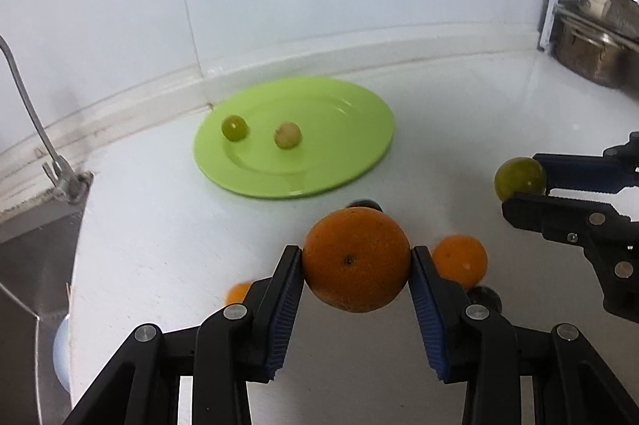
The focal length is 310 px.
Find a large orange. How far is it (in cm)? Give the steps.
Location: (354, 252)
Endpoints: (302, 259), (409, 259)
Apparent span = 409 - 302 = 107 px
Real span ≈ 3.7 cm
Distance = focal length × real span / apparent span = 310 × 3.7 / 107 = 10.7 cm
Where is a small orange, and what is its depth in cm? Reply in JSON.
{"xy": [459, 256], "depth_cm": 19.2}
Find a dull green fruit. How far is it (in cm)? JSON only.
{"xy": [518, 174], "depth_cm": 13.6}
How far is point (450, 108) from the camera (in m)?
0.393
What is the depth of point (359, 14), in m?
0.431
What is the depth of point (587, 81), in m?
0.513
